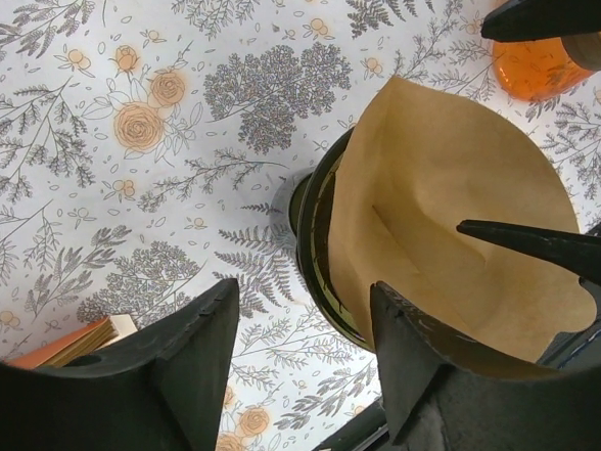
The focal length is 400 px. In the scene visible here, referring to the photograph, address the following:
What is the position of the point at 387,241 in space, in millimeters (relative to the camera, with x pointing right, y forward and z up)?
(42, 192, -8)

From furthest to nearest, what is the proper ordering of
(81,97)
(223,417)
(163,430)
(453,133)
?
1. (223,417)
2. (81,97)
3. (453,133)
4. (163,430)

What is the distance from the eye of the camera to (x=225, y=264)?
1.168 feet

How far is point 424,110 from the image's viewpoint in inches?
5.47

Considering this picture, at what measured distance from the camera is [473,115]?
0.451 ft

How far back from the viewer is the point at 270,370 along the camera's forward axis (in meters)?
0.369

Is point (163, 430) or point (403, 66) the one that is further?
point (403, 66)

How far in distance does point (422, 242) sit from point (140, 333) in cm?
13.5

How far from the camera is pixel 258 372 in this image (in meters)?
0.367

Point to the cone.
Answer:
[450, 233]

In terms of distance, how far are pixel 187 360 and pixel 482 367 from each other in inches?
2.31

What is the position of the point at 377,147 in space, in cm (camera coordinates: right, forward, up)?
(3.0, 15.6, 3.0)

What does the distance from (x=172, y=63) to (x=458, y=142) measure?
274 mm

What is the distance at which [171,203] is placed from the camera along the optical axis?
13.59 inches

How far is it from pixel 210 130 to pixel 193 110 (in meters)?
0.021

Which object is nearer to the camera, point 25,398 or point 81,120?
point 25,398

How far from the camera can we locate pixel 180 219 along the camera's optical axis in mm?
347

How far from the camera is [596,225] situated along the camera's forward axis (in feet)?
1.371
